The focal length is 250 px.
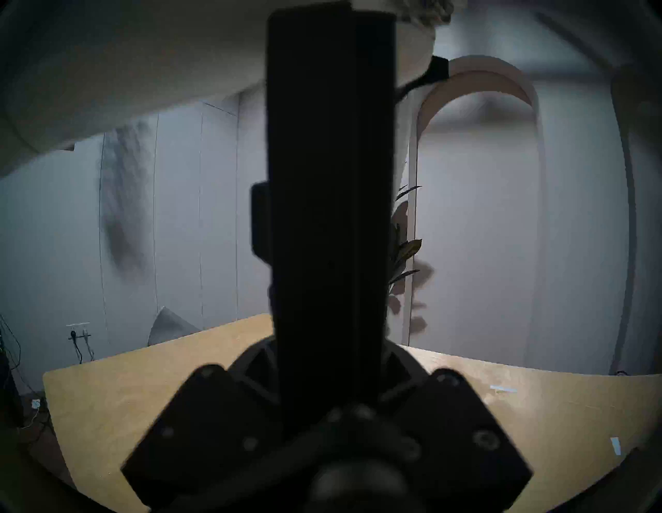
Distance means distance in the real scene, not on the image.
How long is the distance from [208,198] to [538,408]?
2.484 m

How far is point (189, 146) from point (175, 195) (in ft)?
1.446

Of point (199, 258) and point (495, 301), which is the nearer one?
point (495, 301)

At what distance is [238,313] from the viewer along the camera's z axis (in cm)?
256.2

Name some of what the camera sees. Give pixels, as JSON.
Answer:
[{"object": "keyboard", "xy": [330, 179]}]

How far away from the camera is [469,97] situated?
153.0 cm

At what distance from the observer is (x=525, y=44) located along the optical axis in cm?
113.8

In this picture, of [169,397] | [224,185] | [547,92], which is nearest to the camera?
[169,397]

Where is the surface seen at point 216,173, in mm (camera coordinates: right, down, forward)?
(-1033, -767, 2274)

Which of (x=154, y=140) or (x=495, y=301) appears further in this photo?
(x=154, y=140)

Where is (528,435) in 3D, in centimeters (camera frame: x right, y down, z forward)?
(26.8, 23.9, 26.5)

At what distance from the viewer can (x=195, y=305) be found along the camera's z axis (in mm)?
2146

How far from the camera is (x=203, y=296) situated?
2209 mm

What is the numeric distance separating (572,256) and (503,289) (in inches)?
18.07

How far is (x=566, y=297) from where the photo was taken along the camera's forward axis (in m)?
1.165

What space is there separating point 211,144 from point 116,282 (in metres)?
1.418

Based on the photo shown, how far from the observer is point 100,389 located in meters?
0.343

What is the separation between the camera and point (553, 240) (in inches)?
47.08
